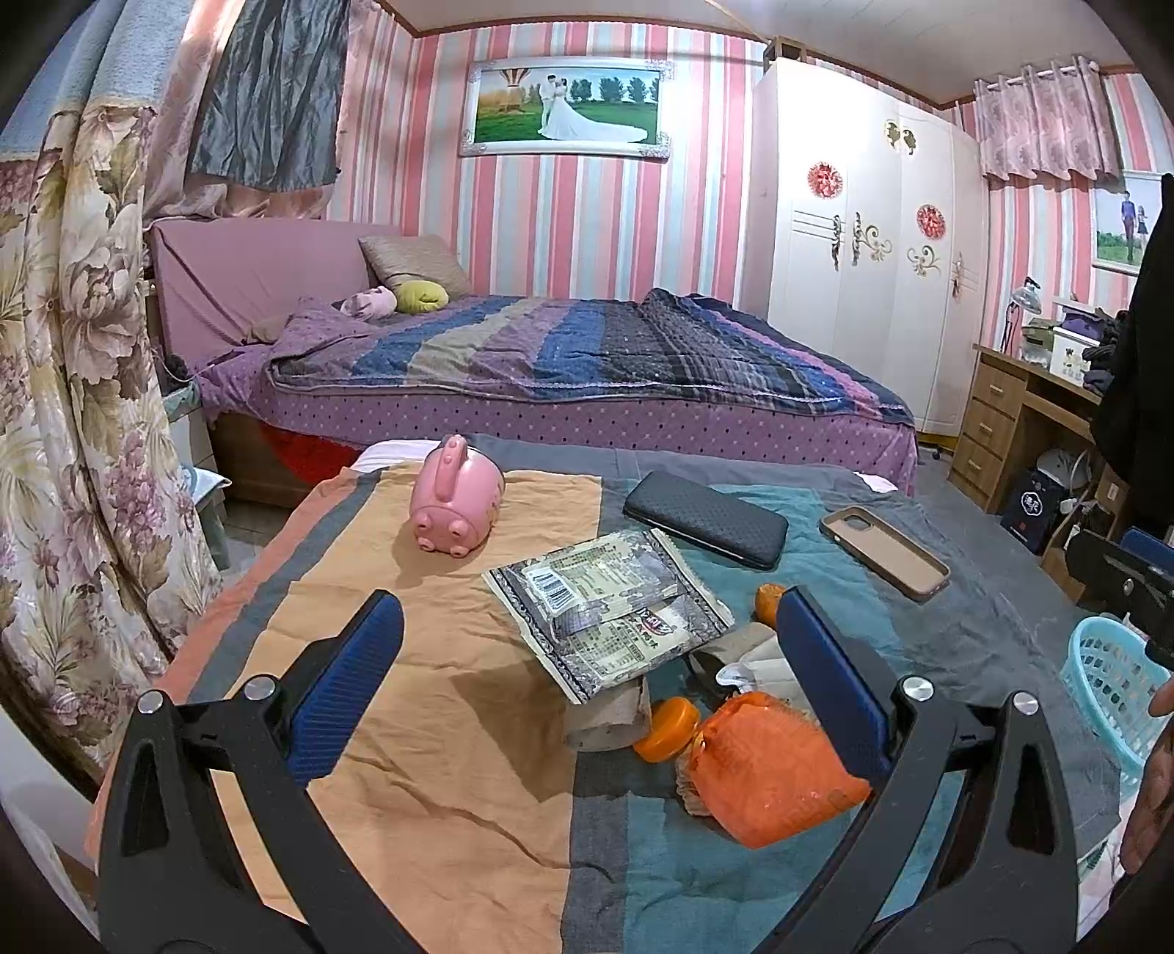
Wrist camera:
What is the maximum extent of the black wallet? 154 mm.
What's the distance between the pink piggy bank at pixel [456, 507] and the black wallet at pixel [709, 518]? 226 mm.
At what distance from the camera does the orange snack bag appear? 154 mm.
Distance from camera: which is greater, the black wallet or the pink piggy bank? The black wallet.
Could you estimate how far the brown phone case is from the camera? 382 mm.
